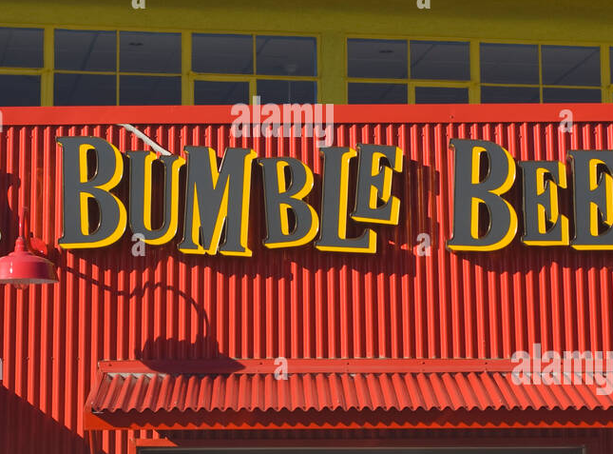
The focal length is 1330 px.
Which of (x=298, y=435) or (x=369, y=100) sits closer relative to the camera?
(x=298, y=435)

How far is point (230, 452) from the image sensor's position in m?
12.9

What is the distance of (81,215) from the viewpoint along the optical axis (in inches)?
512

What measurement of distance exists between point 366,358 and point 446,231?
1.50 m

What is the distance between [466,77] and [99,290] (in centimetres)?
816

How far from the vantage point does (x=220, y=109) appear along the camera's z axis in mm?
13236

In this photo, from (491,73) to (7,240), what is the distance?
8908 millimetres

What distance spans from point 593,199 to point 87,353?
5195 millimetres

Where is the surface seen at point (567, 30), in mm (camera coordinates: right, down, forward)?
(3868, -2897, 19587)

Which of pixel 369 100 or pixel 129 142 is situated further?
pixel 369 100

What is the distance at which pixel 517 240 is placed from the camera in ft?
43.5

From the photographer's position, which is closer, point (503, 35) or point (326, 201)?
point (326, 201)

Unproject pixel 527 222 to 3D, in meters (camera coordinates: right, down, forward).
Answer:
(2.19, -0.05, 13.16)

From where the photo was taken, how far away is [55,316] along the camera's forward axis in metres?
13.0

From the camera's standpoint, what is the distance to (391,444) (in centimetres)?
1295

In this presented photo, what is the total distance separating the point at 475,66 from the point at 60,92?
5.99 meters

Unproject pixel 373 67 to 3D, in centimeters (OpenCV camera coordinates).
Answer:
(98, -232, 1920)

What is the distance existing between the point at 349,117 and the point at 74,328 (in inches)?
135

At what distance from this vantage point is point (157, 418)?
11.8 m

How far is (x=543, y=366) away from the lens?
1298cm

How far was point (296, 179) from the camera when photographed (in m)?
13.2
